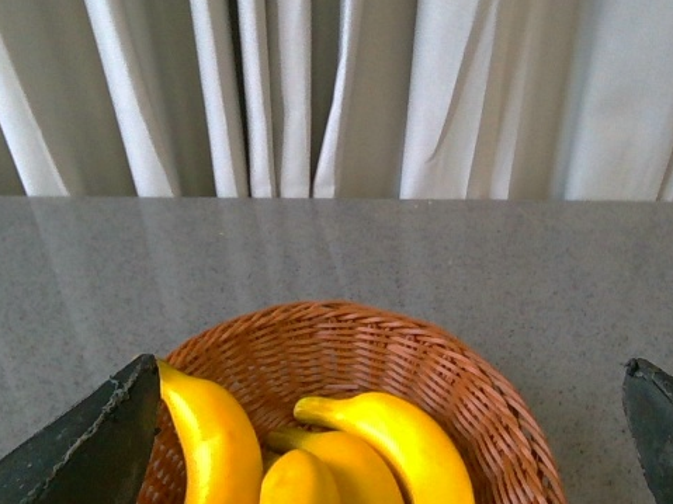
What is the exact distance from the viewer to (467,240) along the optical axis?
0.562 m

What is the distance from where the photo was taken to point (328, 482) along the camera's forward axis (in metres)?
0.267

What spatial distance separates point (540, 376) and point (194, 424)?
25.1 centimetres

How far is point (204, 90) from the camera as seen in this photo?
57.2 cm

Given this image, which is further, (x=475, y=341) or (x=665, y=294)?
(x=665, y=294)

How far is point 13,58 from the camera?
0.560 m

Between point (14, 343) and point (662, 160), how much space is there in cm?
63.9

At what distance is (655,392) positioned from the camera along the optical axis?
9.0cm

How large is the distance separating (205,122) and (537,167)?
1.232 ft

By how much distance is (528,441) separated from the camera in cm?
28.9

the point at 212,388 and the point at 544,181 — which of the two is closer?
the point at 212,388

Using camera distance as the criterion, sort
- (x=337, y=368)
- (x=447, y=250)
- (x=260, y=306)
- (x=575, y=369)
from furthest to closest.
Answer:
(x=447, y=250) → (x=260, y=306) → (x=575, y=369) → (x=337, y=368)

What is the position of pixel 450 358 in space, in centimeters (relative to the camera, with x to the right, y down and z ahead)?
(7.0, 6.5, 34.1)

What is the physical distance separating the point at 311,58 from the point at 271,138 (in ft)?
0.314

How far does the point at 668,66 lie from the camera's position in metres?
0.520

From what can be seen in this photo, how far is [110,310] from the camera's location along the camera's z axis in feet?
1.577

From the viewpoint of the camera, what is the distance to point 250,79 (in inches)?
21.71

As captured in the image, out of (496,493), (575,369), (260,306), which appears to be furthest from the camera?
(260,306)

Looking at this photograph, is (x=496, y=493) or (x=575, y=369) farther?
(x=575, y=369)

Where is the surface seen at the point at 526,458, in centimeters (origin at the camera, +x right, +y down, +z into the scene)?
(9.6, 10.5, 28.2)

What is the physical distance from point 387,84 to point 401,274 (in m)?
0.201

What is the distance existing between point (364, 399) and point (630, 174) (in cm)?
43.6

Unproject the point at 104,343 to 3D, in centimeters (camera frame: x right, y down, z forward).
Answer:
(-18.4, 7.3, 44.7)
